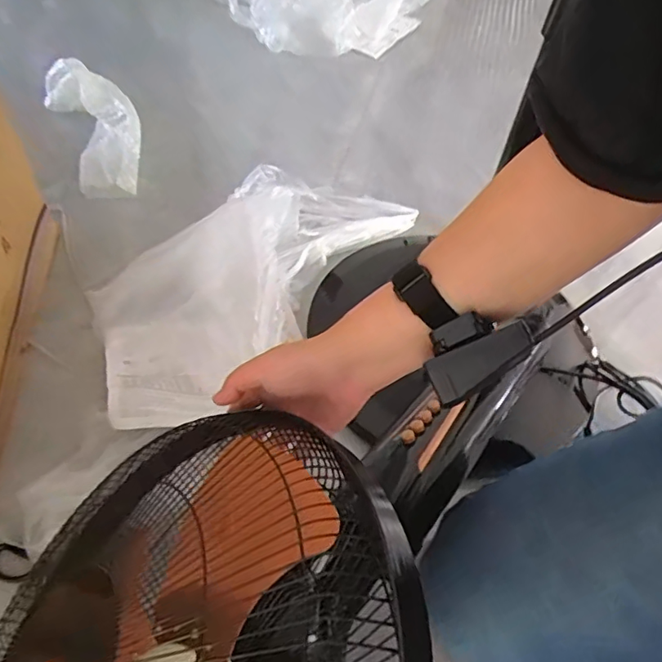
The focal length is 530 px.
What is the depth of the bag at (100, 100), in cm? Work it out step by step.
Edges: (69, 58), (127, 197)
Real size ≈ 27.1 cm
Apparent size = √((127 − 69)² + (197 − 58)²) = 151 px
Distance = focal length × real size / apparent size = 530 × 27.1 / 151 = 95.1 cm
